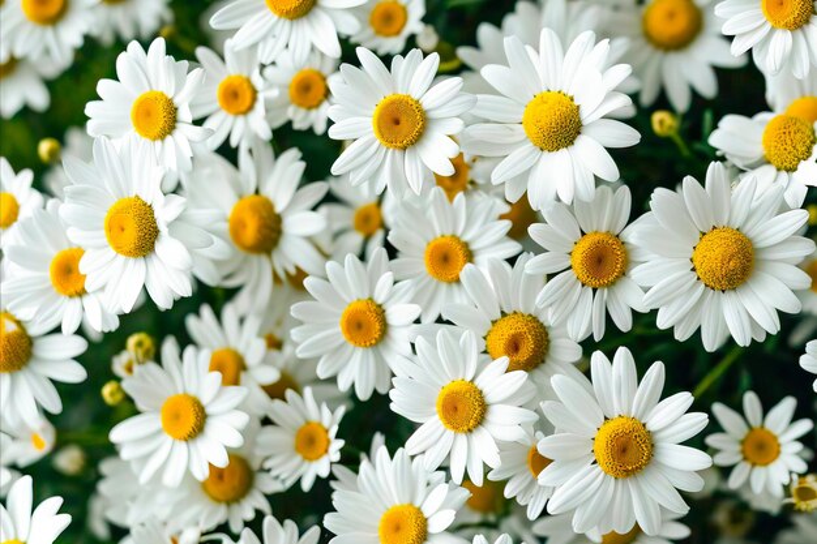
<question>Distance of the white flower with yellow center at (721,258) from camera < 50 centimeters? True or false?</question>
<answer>True</answer>
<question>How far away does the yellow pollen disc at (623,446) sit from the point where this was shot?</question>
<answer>Approximately 34.2 centimeters</answer>
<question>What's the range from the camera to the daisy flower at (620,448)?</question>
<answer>Approximately 34.2 centimeters</answer>
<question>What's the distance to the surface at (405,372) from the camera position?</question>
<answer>Approximately 35.4 centimeters</answer>
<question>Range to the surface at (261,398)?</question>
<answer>Approximately 38.8 centimeters</answer>
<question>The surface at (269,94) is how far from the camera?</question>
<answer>Approximately 38.0 centimeters</answer>
